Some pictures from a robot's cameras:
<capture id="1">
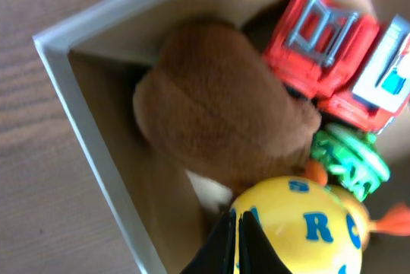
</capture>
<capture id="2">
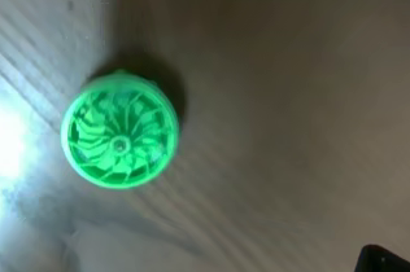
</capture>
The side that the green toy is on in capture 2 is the left.
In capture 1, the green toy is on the right.
